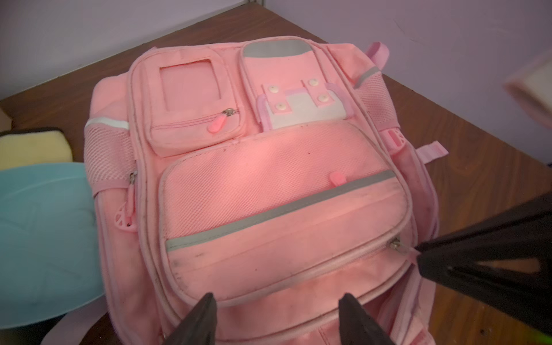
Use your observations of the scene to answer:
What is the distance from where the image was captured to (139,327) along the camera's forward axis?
5.53 inches

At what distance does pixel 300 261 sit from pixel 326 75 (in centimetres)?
22.8

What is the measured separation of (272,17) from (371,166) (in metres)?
0.45

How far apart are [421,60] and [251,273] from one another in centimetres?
44.7

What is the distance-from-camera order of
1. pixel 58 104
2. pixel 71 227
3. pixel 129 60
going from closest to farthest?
pixel 71 227 < pixel 58 104 < pixel 129 60

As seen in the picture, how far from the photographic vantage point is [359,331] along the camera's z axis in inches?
2.59

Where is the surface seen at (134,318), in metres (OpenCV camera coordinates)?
(-0.104, 0.099, 0.142)

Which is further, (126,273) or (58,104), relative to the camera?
(58,104)

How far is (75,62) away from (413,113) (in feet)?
1.93

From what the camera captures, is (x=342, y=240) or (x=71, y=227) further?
(x=71, y=227)

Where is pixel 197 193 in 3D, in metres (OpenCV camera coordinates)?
(-0.068, 0.015, 0.167)

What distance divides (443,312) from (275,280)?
199mm

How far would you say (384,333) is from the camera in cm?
6.2

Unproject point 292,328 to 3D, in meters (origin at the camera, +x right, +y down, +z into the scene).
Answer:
(0.012, 0.102, 0.137)

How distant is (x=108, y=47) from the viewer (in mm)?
343

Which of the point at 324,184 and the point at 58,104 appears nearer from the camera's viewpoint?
the point at 324,184

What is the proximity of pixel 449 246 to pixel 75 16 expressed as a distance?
52.0 centimetres

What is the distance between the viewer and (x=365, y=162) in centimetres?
19.6

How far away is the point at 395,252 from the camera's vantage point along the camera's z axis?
166 millimetres

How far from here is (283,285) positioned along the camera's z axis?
0.14 metres

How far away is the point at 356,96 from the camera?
0.26 meters

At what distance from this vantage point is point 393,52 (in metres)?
0.38

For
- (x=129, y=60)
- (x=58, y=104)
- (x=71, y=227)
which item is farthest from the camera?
(x=129, y=60)
